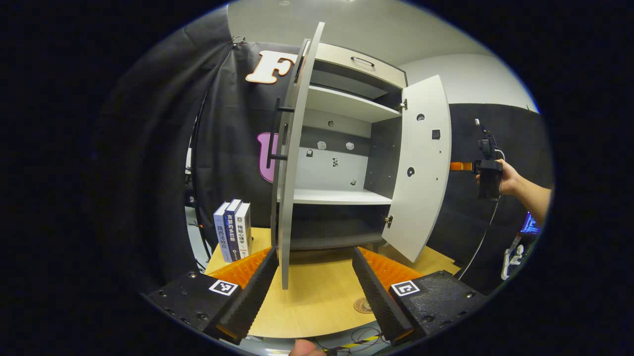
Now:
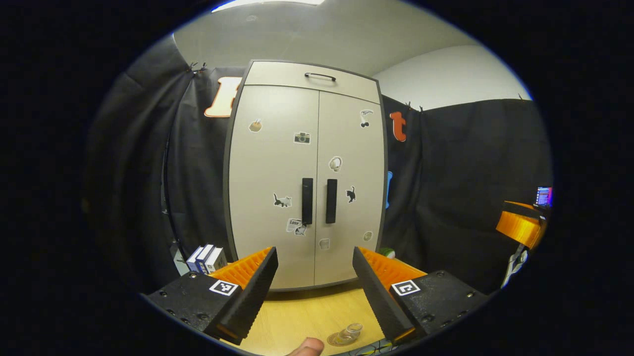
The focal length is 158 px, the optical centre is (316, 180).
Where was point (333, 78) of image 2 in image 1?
[372, 64]
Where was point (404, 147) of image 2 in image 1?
hidden
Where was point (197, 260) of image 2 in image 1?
[226, 212]
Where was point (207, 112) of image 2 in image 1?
[248, 78]
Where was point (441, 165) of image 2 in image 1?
hidden
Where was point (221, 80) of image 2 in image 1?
[262, 52]
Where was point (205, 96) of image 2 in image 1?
[246, 64]
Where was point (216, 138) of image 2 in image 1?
[255, 101]
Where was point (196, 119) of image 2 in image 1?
[235, 83]
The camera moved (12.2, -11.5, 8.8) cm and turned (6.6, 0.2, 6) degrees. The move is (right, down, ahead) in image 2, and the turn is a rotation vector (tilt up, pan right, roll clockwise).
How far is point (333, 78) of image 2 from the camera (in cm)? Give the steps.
In image 1: (372, 64)
Lens distortion: too large to triangulate
Estimated depth ≈ 44.9 cm
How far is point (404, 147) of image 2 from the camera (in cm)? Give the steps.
In image 1: hidden, so can't triangulate
Estimated depth ≈ 93.0 cm
